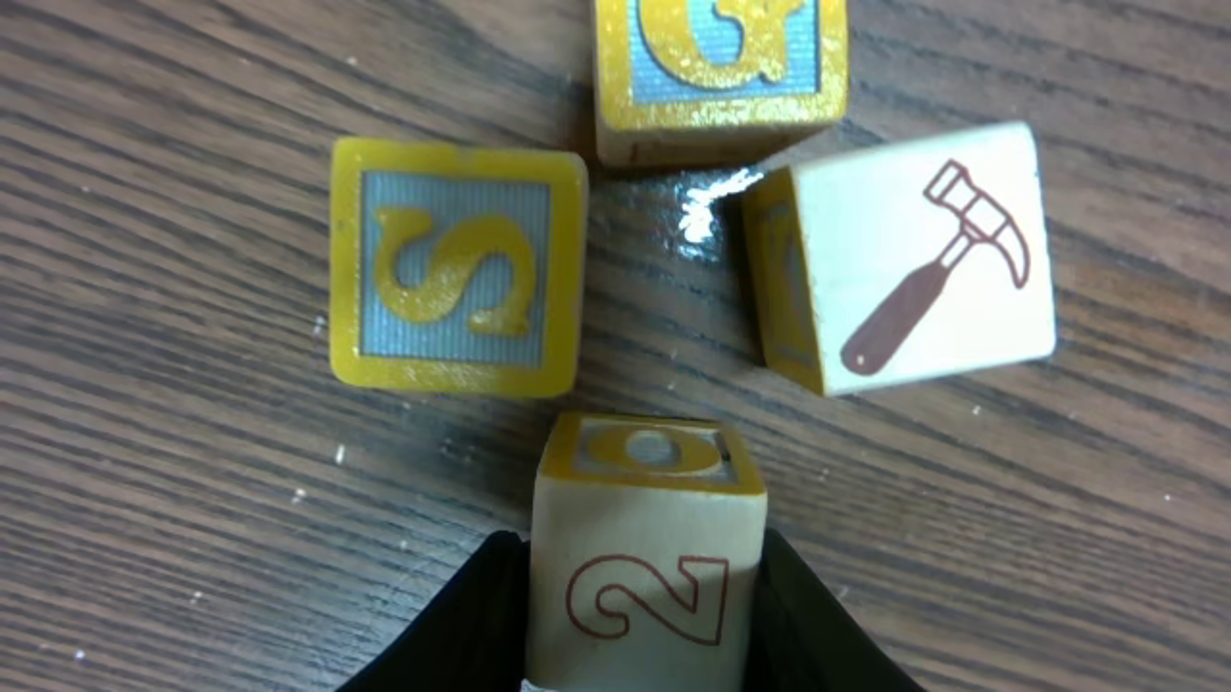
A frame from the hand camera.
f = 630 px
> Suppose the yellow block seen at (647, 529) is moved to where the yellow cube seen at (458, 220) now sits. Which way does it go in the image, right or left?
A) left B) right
A) left
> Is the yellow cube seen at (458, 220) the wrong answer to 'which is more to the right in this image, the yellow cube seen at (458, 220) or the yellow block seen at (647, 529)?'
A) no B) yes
B) yes
